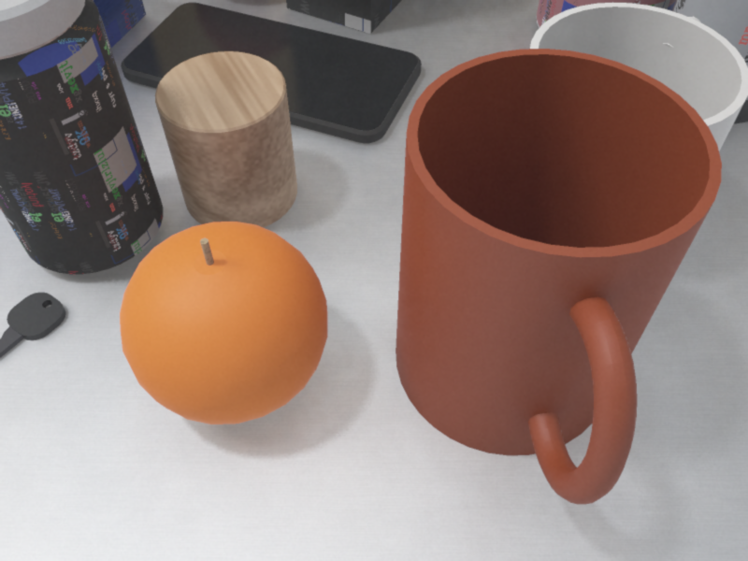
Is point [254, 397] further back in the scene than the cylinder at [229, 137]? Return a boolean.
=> False
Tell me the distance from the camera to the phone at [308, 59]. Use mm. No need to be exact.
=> 386 mm
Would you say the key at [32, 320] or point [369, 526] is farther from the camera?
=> The key at [32, 320]
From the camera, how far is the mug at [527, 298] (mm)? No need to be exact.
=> 182 mm
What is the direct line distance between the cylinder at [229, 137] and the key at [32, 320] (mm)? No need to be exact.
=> 109 mm
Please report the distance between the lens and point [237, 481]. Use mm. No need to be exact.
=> 247 mm
